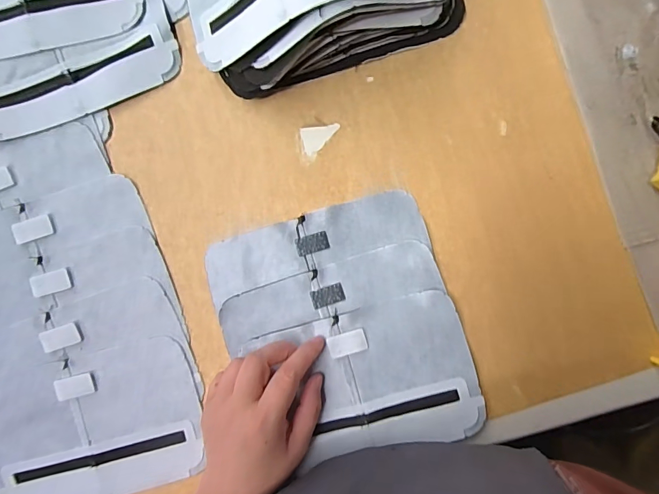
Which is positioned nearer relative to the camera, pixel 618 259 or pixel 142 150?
pixel 618 259

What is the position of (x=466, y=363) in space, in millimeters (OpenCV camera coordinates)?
(117, 100, 329)

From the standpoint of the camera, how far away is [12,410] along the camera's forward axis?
1.139ft

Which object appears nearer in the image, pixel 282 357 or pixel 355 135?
pixel 282 357

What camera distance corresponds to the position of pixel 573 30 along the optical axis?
33.4 cm

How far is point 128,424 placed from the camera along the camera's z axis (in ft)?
1.125

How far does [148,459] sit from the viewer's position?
0.339 metres

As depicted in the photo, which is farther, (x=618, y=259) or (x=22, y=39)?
(x=22, y=39)

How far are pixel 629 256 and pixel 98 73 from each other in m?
0.492

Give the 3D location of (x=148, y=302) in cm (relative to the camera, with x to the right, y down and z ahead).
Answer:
(-16.0, 4.9, 34.9)

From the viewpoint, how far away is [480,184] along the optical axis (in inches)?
13.51

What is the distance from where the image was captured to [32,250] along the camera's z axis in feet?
1.161

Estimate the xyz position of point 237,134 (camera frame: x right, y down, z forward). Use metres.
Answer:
(-0.083, -0.100, 0.362)

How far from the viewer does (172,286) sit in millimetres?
355

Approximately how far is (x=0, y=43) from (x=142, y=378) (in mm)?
332

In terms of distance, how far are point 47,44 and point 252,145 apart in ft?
0.699

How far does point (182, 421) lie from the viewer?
1.127 ft

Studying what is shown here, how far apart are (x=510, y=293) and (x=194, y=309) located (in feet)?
0.920

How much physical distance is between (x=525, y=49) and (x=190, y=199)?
0.319 meters

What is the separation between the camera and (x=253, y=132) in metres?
0.361

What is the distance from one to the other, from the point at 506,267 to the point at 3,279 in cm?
44.0
